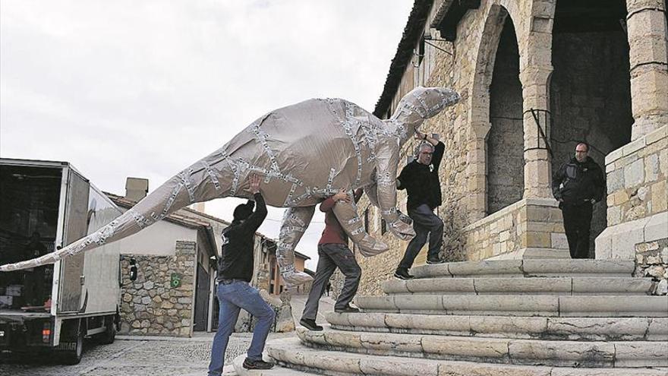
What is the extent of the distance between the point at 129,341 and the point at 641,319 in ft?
39.2

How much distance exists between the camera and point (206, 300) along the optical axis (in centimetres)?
2041

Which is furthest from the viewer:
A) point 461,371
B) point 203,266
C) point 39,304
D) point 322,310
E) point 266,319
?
point 322,310

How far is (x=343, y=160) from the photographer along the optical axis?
611cm

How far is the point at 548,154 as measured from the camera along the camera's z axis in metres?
9.66

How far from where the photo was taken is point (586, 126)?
12.4m

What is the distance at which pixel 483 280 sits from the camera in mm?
6203

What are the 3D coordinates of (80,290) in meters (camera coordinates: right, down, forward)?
(-3.52, 1.43, 9.96)

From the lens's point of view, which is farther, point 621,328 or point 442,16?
point 442,16

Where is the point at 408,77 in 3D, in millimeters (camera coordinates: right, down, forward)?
(1885, -2803, 18234)

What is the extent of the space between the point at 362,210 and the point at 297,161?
19.3 meters

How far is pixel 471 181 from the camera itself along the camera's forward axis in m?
12.0

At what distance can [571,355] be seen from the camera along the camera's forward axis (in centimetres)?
481

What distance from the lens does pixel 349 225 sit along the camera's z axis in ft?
21.0

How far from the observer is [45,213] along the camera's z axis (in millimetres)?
11789

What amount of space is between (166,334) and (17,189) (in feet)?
21.6

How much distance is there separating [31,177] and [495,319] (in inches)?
300

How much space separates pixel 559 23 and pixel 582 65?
2.82 feet

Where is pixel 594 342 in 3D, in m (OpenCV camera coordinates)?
(1.80, 1.06, 4.95)

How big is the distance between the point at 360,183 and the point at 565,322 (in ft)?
7.19

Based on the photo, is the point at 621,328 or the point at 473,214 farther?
the point at 473,214

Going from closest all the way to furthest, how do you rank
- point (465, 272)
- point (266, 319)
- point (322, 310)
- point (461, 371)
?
point (461, 371), point (266, 319), point (465, 272), point (322, 310)
